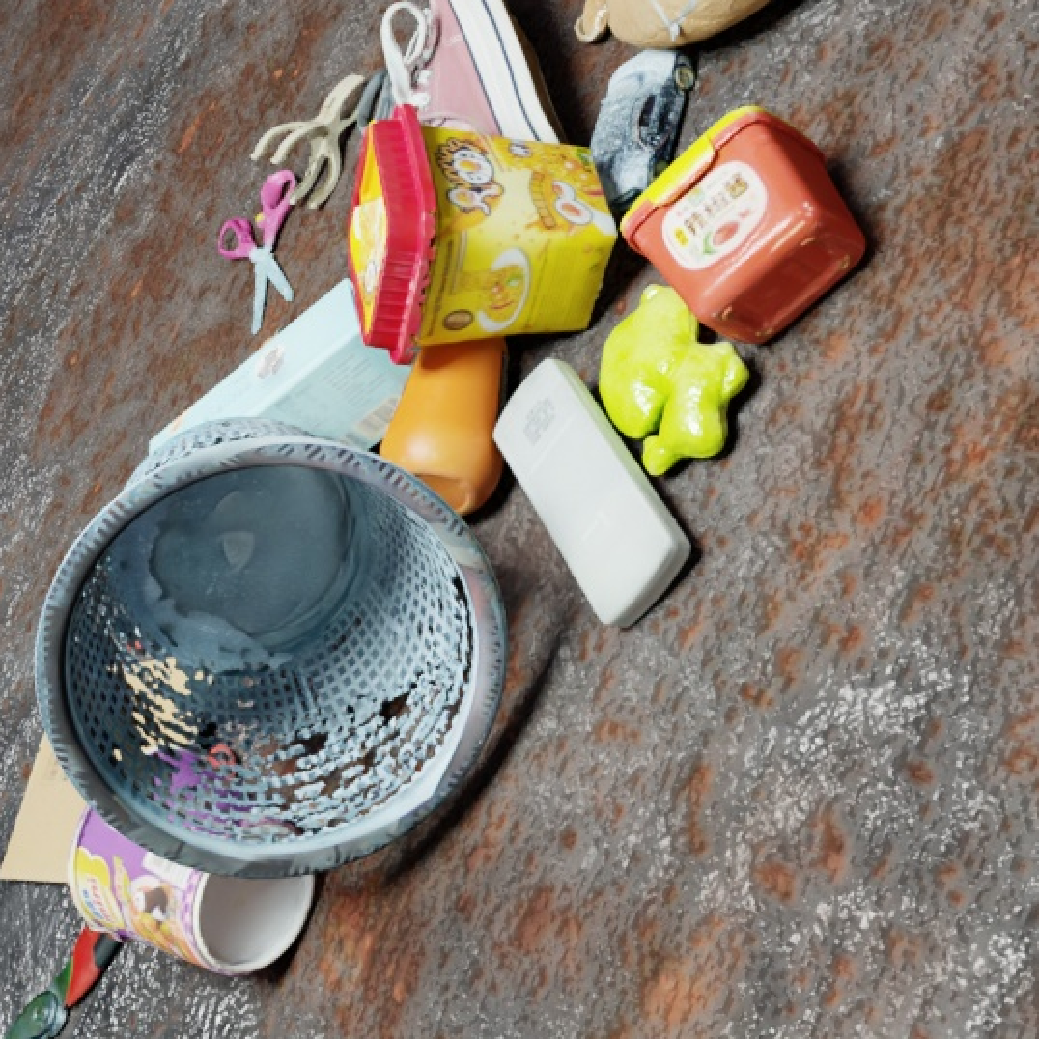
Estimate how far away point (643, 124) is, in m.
0.968
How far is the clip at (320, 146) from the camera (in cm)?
124.2
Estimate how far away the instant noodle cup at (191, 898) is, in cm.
95.5
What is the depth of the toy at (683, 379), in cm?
87.9
